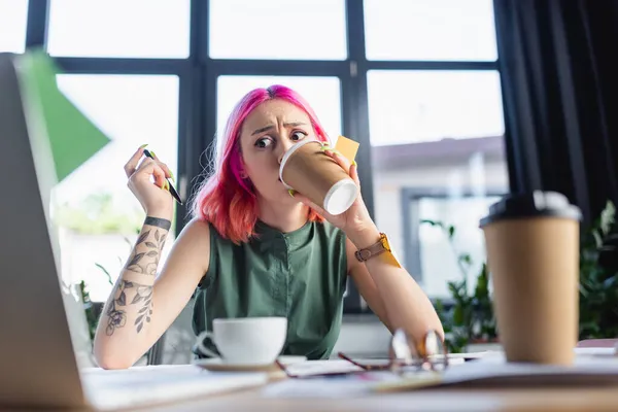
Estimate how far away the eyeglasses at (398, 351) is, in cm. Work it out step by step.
Edges: (275, 361), (447, 353)
Physical size ≈ 20.7 cm
Apparent size = √((447 - 275)² + (361 - 353)²) = 172 px
Focal length ≈ 530 px
Depth = focal length × physical size / apparent size = 530 × 20.7 / 172 = 63.8 cm
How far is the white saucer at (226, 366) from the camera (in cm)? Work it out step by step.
Edges: (193, 363), (306, 360)
Physical size ≈ 12.8 cm
Apparent size = √((306 - 193)² + (363 - 360)²) = 113 px
Depth = focal length × physical size / apparent size = 530 × 12.8 / 113 = 60.0 cm
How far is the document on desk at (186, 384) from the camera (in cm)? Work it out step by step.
Edges: (83, 390), (265, 383)
Physical size ≈ 15.1 cm
Apparent size = √((265 - 83)² + (390 - 383)²) = 182 px
Depth = focal length × physical size / apparent size = 530 × 15.1 / 182 = 44.0 cm
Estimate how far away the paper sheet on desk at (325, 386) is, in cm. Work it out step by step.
Edges: (264, 388), (389, 378)
Physical size ≈ 10.7 cm
Apparent size = √((389 - 264)² + (388 - 378)²) = 125 px
Depth = focal length × physical size / apparent size = 530 × 10.7 / 125 = 45.4 cm
